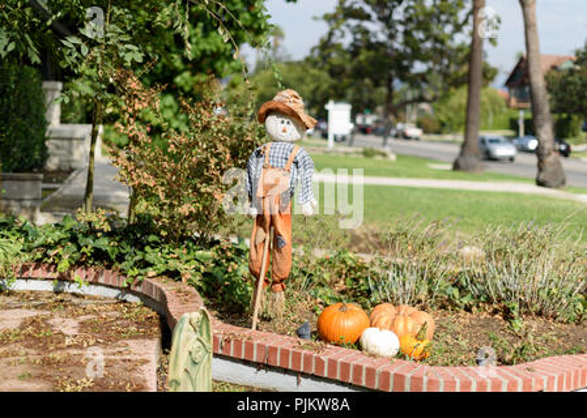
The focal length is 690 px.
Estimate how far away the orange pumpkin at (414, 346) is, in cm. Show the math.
Edges: (399, 347), (429, 347)
Real size: about 19.5 cm
Apparent size = 429 - 399 = 30 px
Distance = focal length * real size / apparent size = 690 * 19.5 / 30 = 448.5 cm
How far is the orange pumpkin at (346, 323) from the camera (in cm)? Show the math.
Edges: (316, 323), (369, 323)
Real size: about 35.5 cm
Apparent size = 369 - 316 = 53 px
Distance = focal length * real size / apparent size = 690 * 35.5 / 53 = 462.2 cm
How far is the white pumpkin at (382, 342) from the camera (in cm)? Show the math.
Edges: (359, 342), (399, 342)
Real size: about 25.0 cm
Apparent size = 399 - 359 = 40 px
Distance = focal length * real size / apparent size = 690 * 25.0 / 40 = 431.2 cm
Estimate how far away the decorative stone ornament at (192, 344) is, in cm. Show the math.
Edges: (190, 312), (189, 391)
Real size: about 36.1 cm
Apparent size = sqrt((190 - 189)^2 + (391 - 312)^2) = 79 px
Distance = focal length * real size / apparent size = 690 * 36.1 / 79 = 315.3 cm
